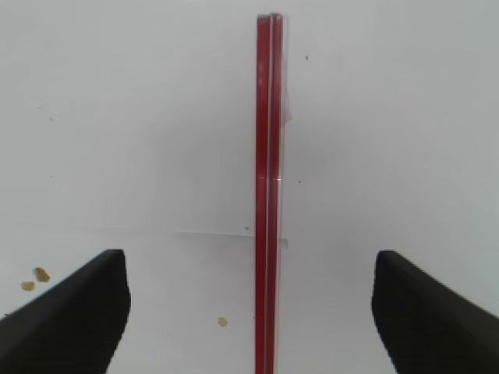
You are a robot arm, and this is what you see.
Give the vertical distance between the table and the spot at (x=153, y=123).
It's 0.0 cm up.

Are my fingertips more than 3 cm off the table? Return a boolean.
true

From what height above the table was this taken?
The camera is at 16.8 cm.

